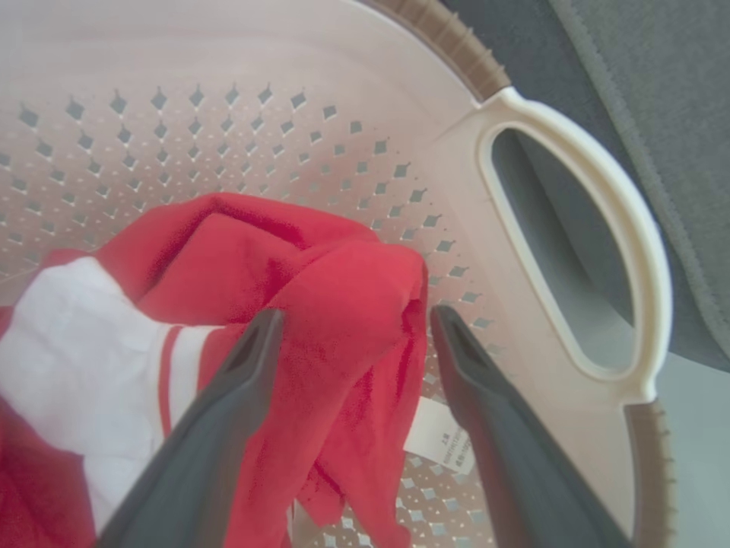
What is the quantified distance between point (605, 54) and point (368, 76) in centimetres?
16.8

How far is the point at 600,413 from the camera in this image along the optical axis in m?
0.133

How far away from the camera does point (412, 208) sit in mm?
161

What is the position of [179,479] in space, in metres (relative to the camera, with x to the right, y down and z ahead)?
(-0.031, 0.034, 0.062)

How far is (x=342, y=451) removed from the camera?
13.5cm

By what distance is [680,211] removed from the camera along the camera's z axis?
213 mm

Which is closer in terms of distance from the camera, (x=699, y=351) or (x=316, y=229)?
(x=316, y=229)

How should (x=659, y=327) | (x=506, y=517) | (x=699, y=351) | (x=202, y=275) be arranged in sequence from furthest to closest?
(x=699, y=351)
(x=202, y=275)
(x=659, y=327)
(x=506, y=517)

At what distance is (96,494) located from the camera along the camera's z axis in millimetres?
132

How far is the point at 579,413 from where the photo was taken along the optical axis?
140 millimetres

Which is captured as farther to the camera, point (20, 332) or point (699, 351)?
point (699, 351)

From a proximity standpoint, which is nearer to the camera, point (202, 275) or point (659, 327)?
point (659, 327)

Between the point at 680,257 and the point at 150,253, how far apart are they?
284 mm

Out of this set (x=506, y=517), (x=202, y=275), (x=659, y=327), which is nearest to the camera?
(x=506, y=517)

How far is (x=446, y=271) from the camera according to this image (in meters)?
0.162

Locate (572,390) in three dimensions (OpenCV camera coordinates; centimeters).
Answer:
(7.8, 4.4, 14.1)

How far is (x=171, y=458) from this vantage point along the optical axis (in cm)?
6.4

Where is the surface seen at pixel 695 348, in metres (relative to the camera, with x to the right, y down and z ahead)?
(0.217, 0.049, 0.242)

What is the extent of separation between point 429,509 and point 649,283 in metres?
0.134

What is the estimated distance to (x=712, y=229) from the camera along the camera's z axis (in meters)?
0.205

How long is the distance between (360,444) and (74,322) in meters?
0.113

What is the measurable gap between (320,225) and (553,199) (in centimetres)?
21.2

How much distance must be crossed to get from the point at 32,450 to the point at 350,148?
0.172 meters
